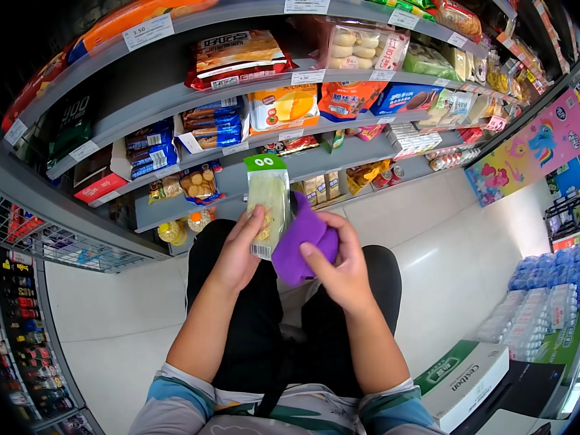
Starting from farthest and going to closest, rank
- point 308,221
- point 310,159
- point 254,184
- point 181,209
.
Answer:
point 310,159, point 181,209, point 254,184, point 308,221

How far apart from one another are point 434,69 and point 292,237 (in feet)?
1.477

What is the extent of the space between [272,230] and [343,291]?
0.415 ft

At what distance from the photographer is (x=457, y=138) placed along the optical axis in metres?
0.873

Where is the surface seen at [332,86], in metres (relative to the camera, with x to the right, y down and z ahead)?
(0.077, -0.244, 0.356)

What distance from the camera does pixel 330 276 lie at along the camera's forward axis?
0.270 meters

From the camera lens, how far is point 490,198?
1.111 m

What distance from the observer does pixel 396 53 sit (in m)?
0.270

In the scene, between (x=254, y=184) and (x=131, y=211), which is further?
(x=131, y=211)

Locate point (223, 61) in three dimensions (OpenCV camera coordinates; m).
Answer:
(-0.091, -0.207, 0.233)

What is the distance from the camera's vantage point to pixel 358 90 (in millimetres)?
357

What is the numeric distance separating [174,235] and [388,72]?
781mm

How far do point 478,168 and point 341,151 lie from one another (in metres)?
1.271

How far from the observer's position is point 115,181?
33.0cm

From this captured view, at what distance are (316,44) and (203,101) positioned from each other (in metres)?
0.209

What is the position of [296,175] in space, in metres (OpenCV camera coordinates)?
(0.018, -0.122, 0.640)

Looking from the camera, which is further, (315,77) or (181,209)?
(181,209)

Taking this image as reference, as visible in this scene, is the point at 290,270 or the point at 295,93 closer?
the point at 290,270

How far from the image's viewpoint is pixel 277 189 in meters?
0.303

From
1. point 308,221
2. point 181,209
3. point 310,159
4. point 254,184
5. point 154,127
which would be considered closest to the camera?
point 308,221

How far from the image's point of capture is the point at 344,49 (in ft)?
0.823

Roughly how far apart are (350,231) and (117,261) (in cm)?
92.7

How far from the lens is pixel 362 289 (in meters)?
0.281
